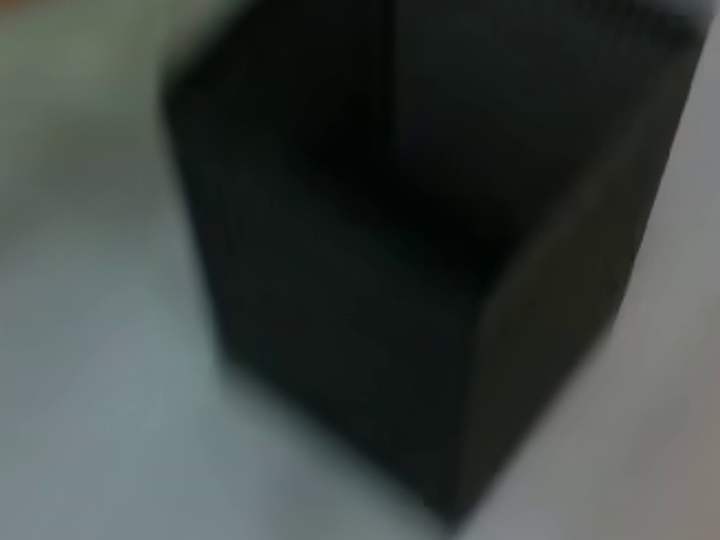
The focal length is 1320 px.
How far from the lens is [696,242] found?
33.7cm

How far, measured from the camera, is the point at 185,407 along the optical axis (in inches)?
12.53

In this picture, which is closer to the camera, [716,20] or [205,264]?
[205,264]

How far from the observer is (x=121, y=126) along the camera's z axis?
1.169ft

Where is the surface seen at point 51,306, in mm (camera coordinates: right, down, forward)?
(-78, 9, 332)

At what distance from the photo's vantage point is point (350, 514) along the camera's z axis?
30.5 centimetres

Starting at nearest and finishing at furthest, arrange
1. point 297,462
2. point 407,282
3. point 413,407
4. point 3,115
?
1. point 407,282
2. point 413,407
3. point 297,462
4. point 3,115

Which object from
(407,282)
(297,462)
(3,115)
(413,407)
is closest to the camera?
(407,282)

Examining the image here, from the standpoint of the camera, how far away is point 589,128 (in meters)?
0.282

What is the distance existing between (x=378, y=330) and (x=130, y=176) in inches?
4.69

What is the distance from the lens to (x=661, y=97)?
0.248m

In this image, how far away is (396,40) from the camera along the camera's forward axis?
11.64 inches

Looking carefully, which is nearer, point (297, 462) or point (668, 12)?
point (668, 12)

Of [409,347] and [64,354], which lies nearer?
[409,347]

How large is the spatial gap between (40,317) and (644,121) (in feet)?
0.532

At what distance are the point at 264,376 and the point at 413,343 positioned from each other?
0.069m

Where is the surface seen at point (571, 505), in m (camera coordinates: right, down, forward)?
(0.048, 0.054, 0.305)

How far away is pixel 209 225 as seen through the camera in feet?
0.875

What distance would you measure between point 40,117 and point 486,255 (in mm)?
127

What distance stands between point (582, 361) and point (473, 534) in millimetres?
50

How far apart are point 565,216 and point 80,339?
0.468 ft

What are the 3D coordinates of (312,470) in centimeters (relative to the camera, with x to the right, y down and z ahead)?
(-1.1, 4.7, 31.0)

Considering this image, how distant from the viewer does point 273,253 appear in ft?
0.848
